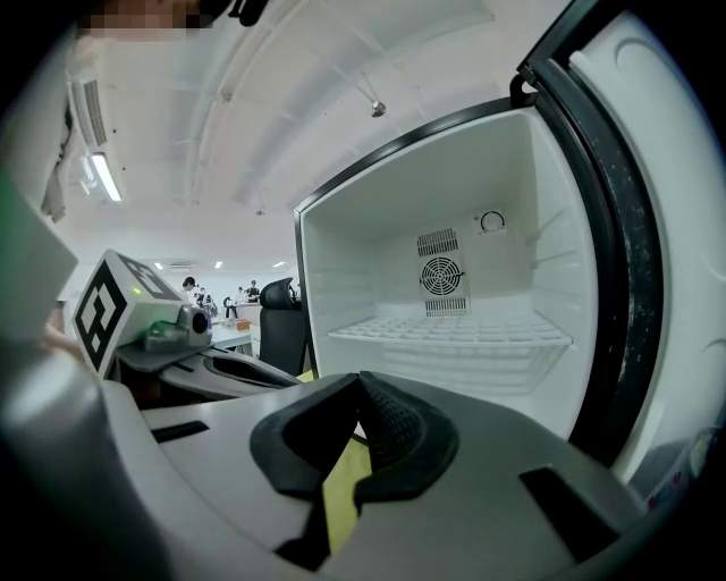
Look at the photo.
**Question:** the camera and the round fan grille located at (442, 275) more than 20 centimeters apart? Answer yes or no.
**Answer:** yes

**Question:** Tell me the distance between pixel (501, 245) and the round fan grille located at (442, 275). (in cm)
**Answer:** 13.2

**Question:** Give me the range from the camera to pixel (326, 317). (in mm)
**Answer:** 321

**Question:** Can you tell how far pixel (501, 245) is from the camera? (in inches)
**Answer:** 10.5

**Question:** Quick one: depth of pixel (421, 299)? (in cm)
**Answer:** 37.9

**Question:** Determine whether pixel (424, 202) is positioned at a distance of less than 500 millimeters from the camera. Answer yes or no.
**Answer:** yes

